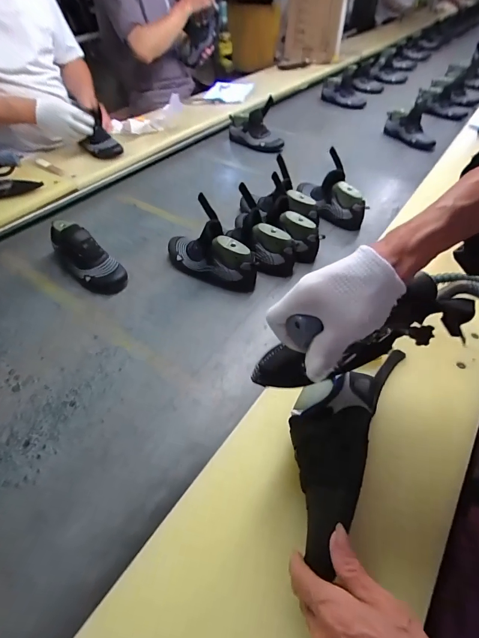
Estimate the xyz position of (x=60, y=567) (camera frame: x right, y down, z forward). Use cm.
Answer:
(-21.3, 29.6, 40.5)

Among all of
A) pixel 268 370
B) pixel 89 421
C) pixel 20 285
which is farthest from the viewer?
pixel 20 285

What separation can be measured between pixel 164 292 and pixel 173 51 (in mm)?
1392

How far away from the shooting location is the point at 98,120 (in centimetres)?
103.9

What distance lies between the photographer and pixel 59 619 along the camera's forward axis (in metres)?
0.36

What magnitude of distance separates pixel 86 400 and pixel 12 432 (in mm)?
112

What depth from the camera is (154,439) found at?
0.50m

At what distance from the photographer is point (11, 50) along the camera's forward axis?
3.421 feet

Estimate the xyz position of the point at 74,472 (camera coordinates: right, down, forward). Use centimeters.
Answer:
(-23.5, 21.8, 48.3)

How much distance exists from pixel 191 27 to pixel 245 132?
0.65 metres

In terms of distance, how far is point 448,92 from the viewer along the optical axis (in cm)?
156.1

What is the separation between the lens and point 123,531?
421mm

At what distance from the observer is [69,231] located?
2.461 feet

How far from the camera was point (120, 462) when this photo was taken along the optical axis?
48.2 centimetres

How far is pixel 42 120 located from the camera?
1002 mm

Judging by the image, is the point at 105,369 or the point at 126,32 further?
the point at 126,32

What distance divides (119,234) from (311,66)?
1755mm

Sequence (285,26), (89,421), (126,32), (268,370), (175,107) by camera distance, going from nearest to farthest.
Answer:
(268,370) < (89,421) < (175,107) < (126,32) < (285,26)

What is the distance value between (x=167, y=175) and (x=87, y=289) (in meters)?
0.57

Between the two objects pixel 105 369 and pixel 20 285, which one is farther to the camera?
pixel 20 285

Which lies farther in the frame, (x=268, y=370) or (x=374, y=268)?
(x=268, y=370)

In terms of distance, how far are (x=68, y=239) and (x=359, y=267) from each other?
67.8 centimetres

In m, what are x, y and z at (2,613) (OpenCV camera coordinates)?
(-0.270, 0.334, 0.386)
